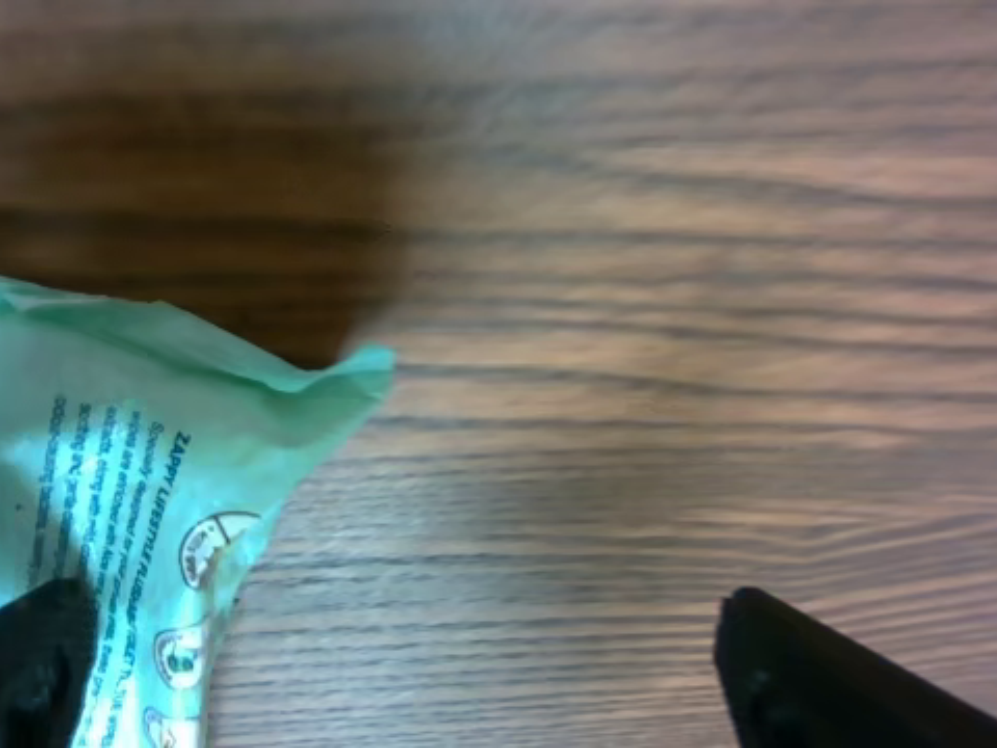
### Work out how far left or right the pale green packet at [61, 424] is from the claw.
Left 4.3 centimeters.

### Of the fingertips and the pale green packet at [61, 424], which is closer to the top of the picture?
The pale green packet at [61, 424].

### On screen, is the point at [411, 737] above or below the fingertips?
Below.

